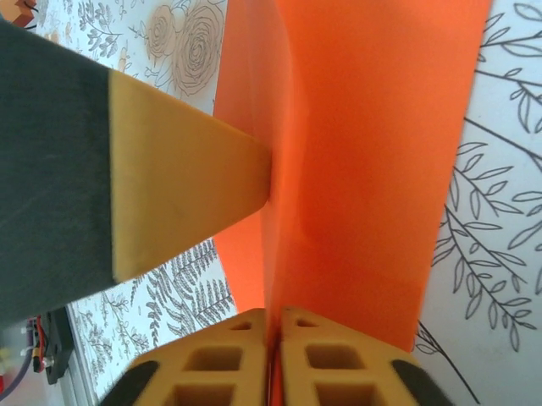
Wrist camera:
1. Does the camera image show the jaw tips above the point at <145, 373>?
yes
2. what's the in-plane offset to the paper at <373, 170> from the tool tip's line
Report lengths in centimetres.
2.6 cm right; 4.1 cm up
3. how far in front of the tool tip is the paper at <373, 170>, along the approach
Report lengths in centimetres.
roughly 1.4 cm
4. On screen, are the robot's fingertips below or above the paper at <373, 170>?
below
